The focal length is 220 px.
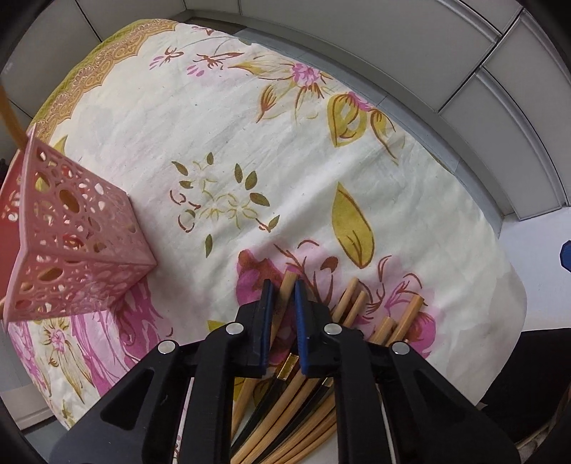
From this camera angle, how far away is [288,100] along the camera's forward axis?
14.7 cm

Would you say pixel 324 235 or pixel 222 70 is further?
pixel 222 70

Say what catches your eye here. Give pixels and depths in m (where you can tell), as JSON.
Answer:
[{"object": "cream floral cloth", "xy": [286, 143], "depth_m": 0.140}, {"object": "pink perforated holder", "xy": [75, 243]}]

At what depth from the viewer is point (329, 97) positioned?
0.481 feet

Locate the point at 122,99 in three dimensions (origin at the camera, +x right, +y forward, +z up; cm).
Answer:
(-17.4, 15.2, 14.3)

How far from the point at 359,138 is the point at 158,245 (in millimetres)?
158

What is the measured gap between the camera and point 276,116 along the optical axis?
0.473 feet

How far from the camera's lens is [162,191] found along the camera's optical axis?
0.450 feet

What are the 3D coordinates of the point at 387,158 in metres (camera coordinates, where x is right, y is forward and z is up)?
(0.072, 0.138, 0.053)

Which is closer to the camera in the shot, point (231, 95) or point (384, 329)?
point (384, 329)

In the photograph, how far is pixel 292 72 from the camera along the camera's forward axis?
0.152 m

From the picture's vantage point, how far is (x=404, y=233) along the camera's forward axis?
130 mm

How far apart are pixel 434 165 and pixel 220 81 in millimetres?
191

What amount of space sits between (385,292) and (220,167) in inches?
5.34

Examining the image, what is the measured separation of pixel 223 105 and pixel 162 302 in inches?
5.93

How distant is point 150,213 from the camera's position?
13.5 cm

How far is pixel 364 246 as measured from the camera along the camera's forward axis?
0.426 ft

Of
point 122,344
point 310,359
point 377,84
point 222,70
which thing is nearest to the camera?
point 310,359
